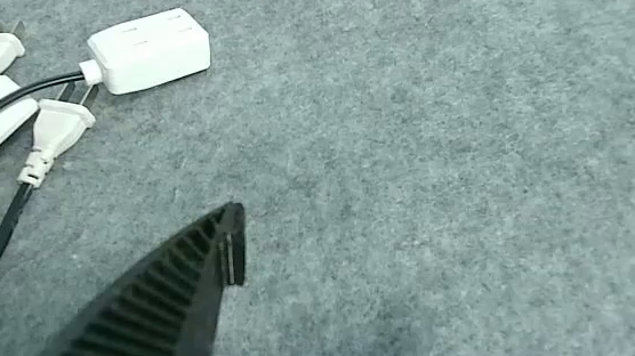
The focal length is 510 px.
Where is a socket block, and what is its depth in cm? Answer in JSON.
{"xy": [150, 49], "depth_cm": 22.3}
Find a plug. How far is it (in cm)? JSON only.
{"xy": [56, 130], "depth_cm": 22.2}
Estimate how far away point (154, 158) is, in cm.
21.8
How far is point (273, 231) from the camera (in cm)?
19.2
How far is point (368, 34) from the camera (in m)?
0.246
